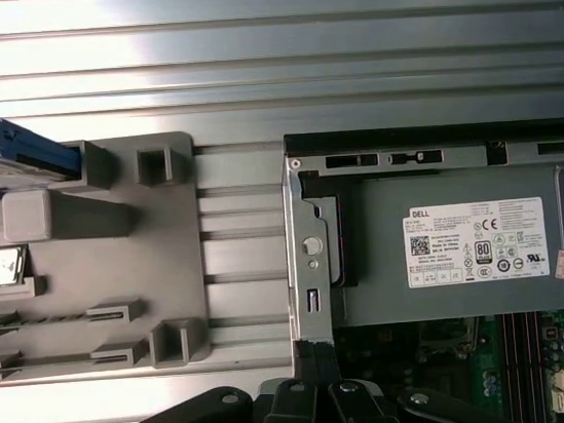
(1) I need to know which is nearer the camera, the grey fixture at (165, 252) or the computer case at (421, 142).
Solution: The computer case is closer.
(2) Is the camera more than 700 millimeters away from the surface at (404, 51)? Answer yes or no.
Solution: no
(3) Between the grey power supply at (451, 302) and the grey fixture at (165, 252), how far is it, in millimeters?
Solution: About 249 millimeters apart.
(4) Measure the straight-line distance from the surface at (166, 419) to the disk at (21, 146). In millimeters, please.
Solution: Close to 235 millimeters.
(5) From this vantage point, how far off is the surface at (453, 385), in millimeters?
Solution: Looks like 353 millimeters.
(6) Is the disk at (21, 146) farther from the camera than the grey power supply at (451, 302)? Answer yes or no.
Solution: yes
